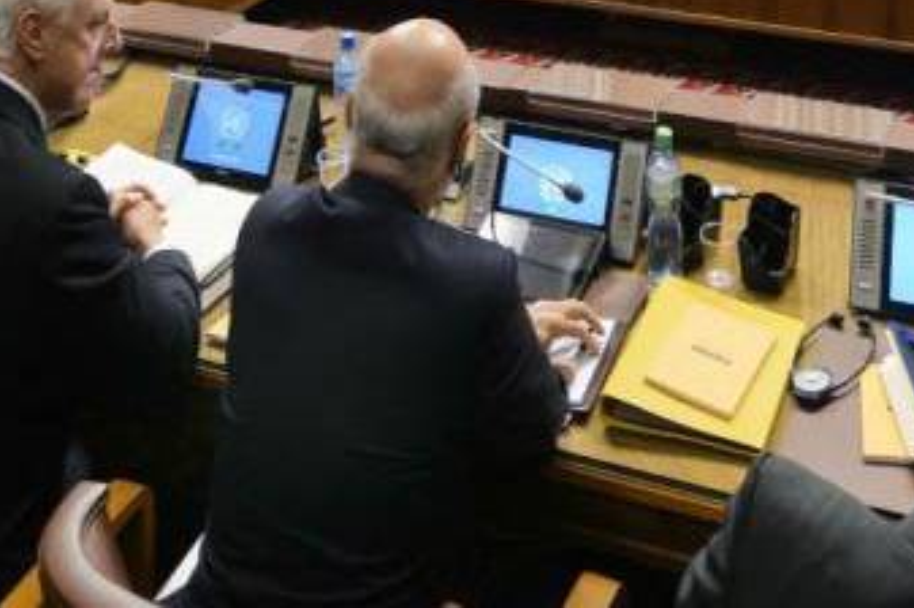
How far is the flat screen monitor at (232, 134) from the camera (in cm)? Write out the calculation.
Opposite edges: (253, 83), (231, 186)
True size across the line of sight ≈ 17.4 cm
Size in pixels = √((253 - 231)² + (186 - 83)²) = 105 px
Focal length ≈ 1570 px
Depth = focal length · true size / size in pixels = 1570 · 17.4 / 105 = 260.2 cm
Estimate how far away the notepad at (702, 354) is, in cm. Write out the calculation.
Opposite edges: (733, 312), (686, 403)
True size across the line of sight ≈ 13.0 cm
Size in pixels = √((733 - 686)² + (403 - 312)²) = 102 px
Depth = focal length · true size / size in pixels = 1570 · 13.0 / 102 = 200.1 cm
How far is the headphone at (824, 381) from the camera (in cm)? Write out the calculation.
Opposite edges: (863, 316), (798, 407)
True size across the line of sight ≈ 14.0 cm
Size in pixels = √((863 - 798)² + (407 - 316)²) = 112 px
Depth = focal length · true size / size in pixels = 1570 · 14.0 / 112 = 196.2 cm
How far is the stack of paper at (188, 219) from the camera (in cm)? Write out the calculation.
Opposite edges: (85, 167), (239, 234)
True size across the line of sight ≈ 26.3 cm
Size in pixels = √((239 - 85)² + (234 - 167)²) = 168 px
Depth = focal length · true size / size in pixels = 1570 · 26.3 / 168 = 245.8 cm
